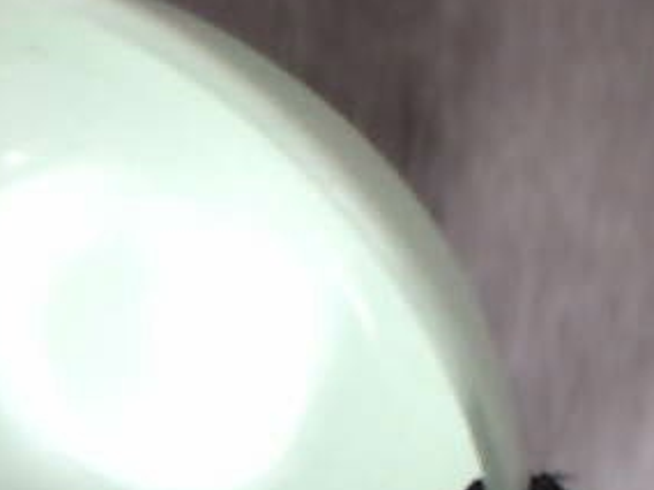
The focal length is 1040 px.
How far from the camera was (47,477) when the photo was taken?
174mm

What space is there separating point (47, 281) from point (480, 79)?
72mm

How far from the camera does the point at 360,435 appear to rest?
15.5 cm

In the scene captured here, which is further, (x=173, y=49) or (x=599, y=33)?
(x=599, y=33)

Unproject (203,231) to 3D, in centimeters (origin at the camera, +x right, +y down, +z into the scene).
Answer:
(-1.8, -0.2, 16.0)

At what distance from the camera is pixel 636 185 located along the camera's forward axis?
151 mm

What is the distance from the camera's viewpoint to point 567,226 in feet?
0.511

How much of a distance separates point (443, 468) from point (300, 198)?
42 millimetres

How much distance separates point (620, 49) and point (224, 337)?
74mm

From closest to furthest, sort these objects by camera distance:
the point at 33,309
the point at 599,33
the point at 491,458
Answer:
the point at 491,458
the point at 599,33
the point at 33,309

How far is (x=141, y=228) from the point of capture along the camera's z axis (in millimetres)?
162

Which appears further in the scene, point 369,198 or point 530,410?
point 530,410

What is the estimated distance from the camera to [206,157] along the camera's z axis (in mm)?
151

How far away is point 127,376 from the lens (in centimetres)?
17.0

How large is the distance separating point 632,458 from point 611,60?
0.064 meters

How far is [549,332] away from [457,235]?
0.021 meters

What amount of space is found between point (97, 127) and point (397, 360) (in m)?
0.053

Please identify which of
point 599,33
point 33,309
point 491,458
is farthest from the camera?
point 33,309

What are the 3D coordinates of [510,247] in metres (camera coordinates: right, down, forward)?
(0.028, 0.000, 0.160)

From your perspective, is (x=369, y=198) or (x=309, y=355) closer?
(x=369, y=198)

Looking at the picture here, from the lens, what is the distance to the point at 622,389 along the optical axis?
15.9cm

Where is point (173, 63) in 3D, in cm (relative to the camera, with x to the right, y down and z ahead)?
(-1.5, -1.8, 10.9)

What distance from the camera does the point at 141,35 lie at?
109mm
